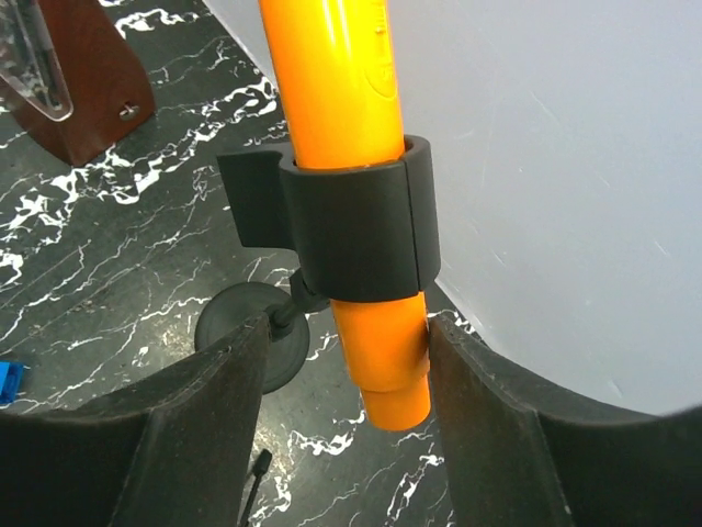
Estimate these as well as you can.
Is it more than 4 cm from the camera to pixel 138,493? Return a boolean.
true

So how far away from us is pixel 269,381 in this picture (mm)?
Around 406 mm.

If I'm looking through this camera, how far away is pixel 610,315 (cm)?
Roughly 36.9 cm from the viewpoint.

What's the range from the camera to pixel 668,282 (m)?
Around 0.311 m.

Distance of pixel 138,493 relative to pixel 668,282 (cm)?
About 36.3 cm.

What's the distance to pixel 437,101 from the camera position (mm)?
I'd say 356 mm.

